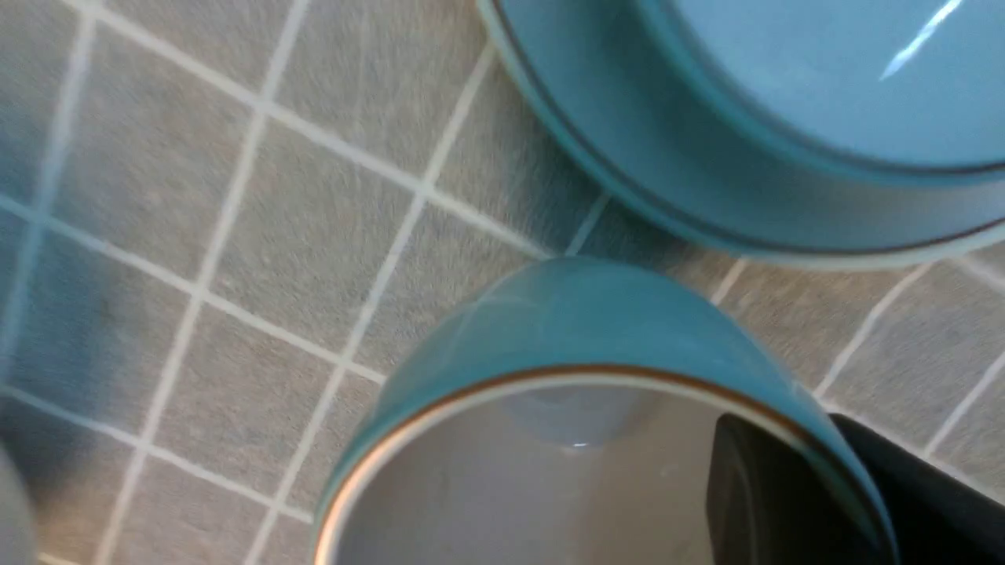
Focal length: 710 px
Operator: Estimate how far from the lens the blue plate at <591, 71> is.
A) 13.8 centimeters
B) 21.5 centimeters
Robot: A) 13.8 centimeters
